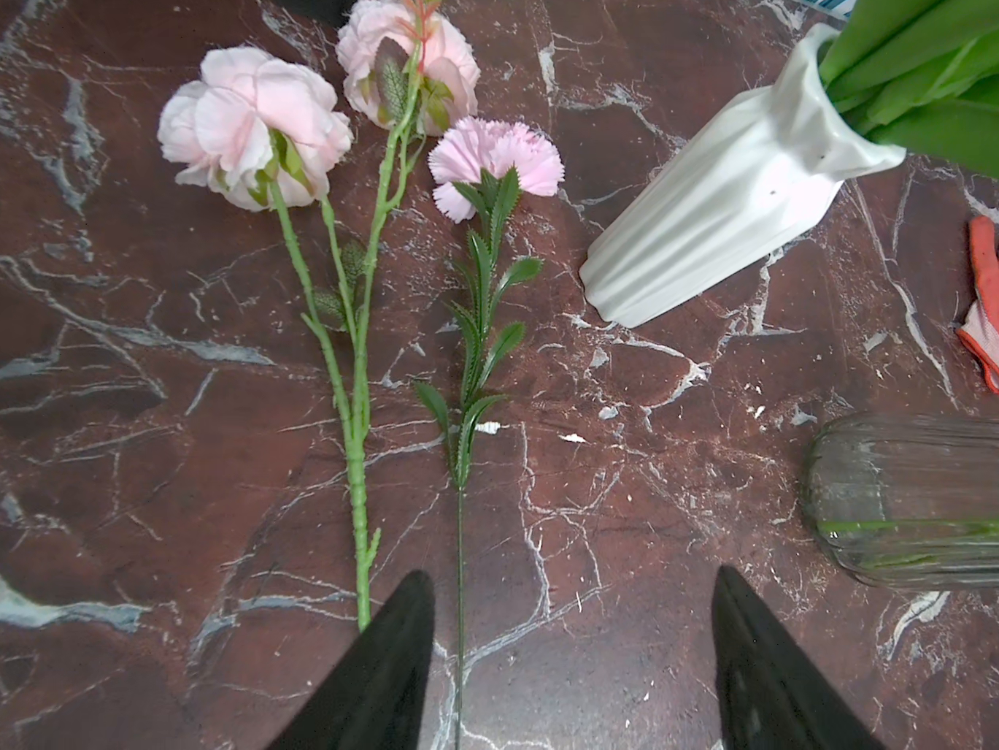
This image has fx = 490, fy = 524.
* **the laid-out pink flowers located at 253,124 horizontal side vs hand:** left
* **the laid-out pink flowers located at 253,124 forward distance from tips along the gripper's axis (centimetres):** 17
* **in-hand camera vertical offset from the gripper axis to the laid-out pink flowers located at 253,124 (centimetres):** 6 up
